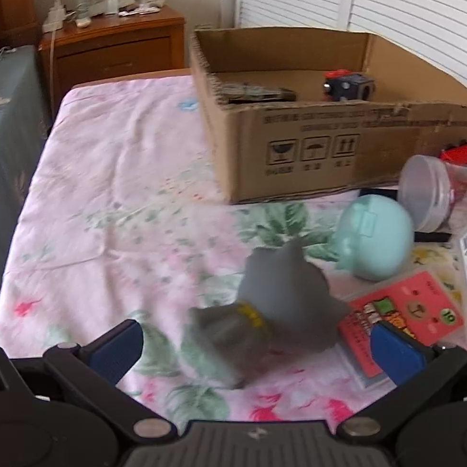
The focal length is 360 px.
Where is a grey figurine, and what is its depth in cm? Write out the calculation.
Pixel: (285, 309)
Opposite edges: (210, 360), (323, 274)
Span in pixels = sqrt((323 - 210)^2 + (360 - 274)^2) = 142 px
Real span ≈ 6.4 cm
Depth = focal length * real span / span in pixels = 360 * 6.4 / 142 = 16.2 cm
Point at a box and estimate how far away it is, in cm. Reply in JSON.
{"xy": [309, 146], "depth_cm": 23.4}
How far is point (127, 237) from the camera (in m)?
0.229
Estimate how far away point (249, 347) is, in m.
0.148
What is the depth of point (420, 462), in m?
0.047
